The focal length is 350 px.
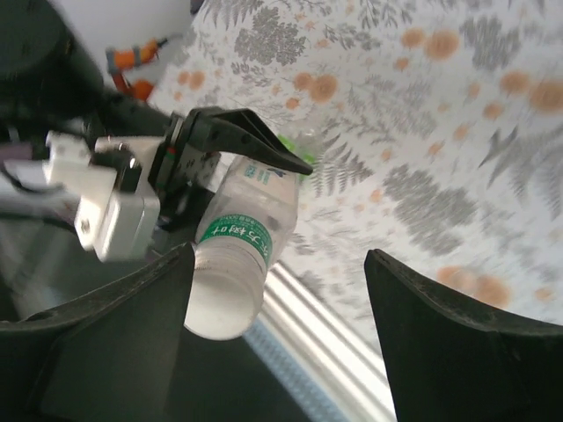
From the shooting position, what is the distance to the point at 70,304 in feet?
0.279

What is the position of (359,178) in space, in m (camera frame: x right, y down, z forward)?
(0.109, -0.044, 0.495)

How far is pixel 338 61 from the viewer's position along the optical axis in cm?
53.7

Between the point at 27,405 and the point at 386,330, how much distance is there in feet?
0.323

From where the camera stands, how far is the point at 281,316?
1.732 feet

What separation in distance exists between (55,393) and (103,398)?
0.016m

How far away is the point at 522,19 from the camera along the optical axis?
1.378 feet

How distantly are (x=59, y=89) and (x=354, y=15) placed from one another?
1.544ft

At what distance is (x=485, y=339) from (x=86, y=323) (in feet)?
0.248

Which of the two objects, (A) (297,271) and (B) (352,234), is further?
(A) (297,271)

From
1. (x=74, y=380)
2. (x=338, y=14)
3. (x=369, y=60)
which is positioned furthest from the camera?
(x=338, y=14)

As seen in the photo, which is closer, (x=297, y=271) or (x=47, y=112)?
(x=47, y=112)

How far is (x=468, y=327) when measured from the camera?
66mm

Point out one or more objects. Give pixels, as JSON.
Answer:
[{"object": "clear bottle", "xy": [235, 237]}]

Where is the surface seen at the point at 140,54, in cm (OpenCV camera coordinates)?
(-31.3, -33.9, 75.2)

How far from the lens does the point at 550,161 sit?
0.387 meters

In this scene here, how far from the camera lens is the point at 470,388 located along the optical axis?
2.62 inches

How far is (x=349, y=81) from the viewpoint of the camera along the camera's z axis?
52.3cm
